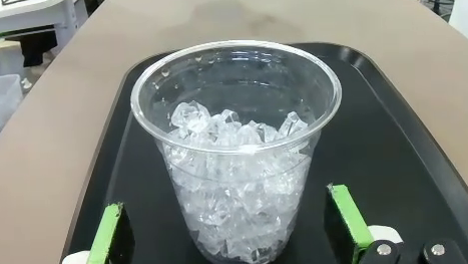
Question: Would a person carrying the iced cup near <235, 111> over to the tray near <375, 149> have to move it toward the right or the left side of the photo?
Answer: Right.

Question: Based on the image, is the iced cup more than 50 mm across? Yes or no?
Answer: Yes.

